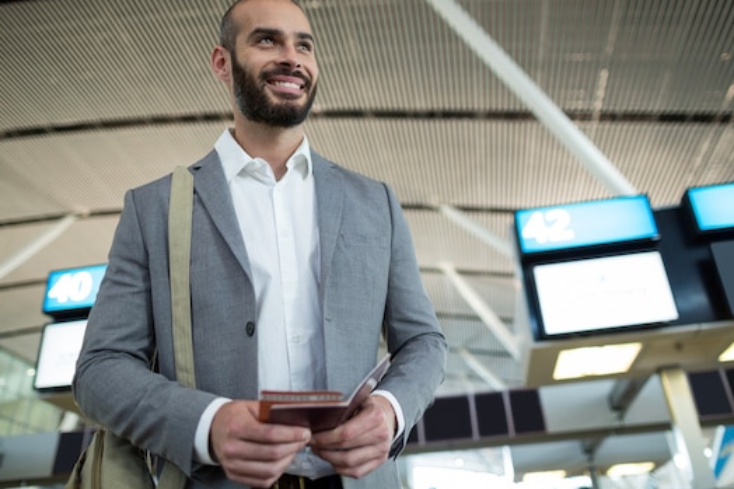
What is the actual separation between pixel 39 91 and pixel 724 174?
475 inches

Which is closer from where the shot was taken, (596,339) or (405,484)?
(596,339)

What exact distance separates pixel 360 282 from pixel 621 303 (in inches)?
178

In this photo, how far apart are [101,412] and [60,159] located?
11.5 meters

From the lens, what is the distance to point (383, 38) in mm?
8541

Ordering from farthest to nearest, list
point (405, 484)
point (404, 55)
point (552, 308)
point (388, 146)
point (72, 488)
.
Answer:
point (405, 484), point (388, 146), point (404, 55), point (552, 308), point (72, 488)

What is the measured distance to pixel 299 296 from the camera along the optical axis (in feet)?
4.34

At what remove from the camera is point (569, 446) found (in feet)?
42.8

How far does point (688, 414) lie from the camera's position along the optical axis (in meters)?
6.22

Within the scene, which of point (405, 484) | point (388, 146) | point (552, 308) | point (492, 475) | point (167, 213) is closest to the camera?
point (167, 213)

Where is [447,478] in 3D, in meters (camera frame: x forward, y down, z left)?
(38.23, 15.57, -5.36)

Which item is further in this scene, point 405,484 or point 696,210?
point 405,484

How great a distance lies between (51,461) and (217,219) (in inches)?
541

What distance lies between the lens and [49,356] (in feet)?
22.4

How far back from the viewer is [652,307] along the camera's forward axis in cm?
513

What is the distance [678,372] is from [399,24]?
19.2 ft

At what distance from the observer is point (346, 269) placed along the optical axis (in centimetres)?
134

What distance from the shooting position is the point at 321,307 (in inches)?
51.3

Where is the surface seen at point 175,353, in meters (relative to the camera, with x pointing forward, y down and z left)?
(1.19, 0.22, 0.39)

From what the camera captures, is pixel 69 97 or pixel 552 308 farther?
pixel 69 97

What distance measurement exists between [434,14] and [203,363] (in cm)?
797

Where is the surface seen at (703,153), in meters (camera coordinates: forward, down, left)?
(10.17, -1.61, -5.97)

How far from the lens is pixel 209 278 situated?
1.26m
